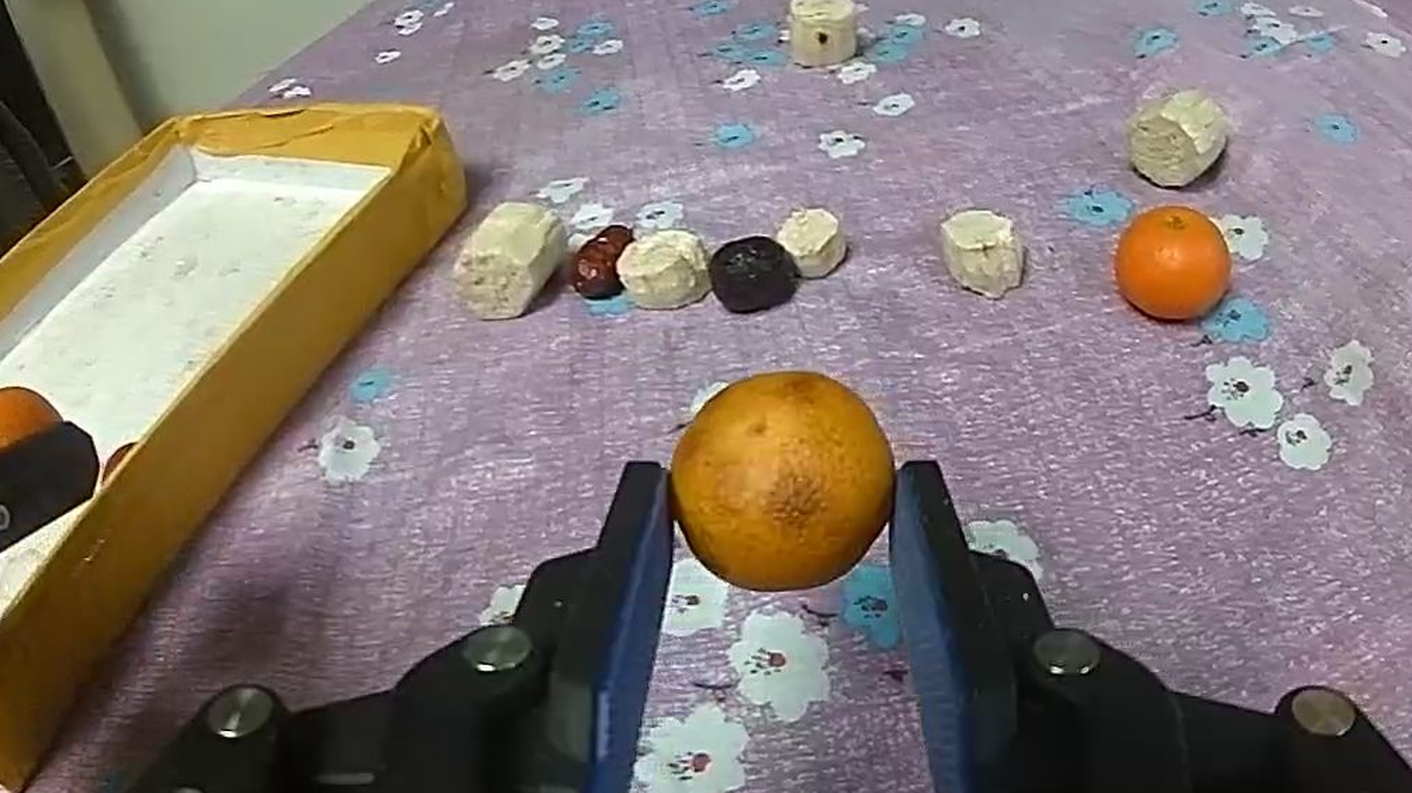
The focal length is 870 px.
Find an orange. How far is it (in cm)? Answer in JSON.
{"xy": [781, 477], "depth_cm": 10.6}
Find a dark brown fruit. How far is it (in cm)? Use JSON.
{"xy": [750, 274], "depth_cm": 25.8}
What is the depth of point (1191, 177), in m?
0.275
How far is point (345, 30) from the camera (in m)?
0.609
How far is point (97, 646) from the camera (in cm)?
17.5
